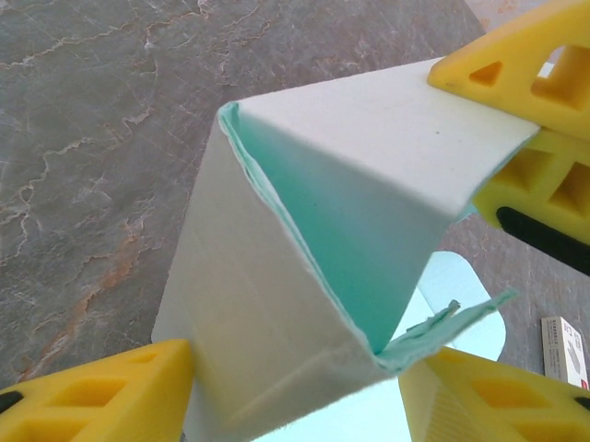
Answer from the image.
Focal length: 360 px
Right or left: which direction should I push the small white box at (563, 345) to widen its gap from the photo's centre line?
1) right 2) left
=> 1) right
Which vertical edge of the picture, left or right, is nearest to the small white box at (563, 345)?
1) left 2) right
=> 2) right
